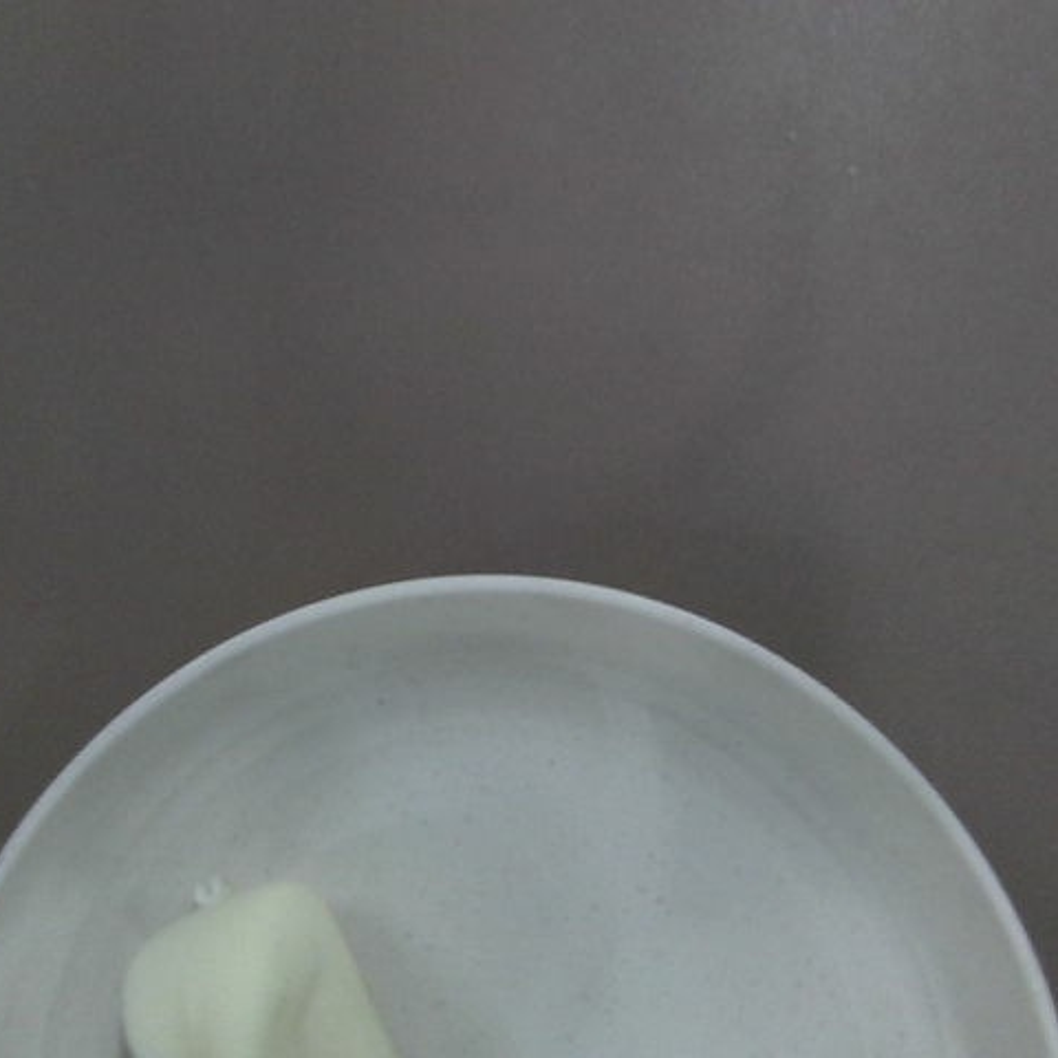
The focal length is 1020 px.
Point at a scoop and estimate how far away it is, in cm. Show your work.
Location: (250, 975)
Edges: (128, 970), (358, 970)
Span in pixels = 358 - 128 = 230 px
Physical span ~ 4.3 cm
Distance = focal length * physical span / span in pixels = 1020 * 4.3 / 230 = 19.1 cm
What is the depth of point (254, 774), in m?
0.196
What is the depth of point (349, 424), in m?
0.215
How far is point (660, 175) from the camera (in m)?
0.218
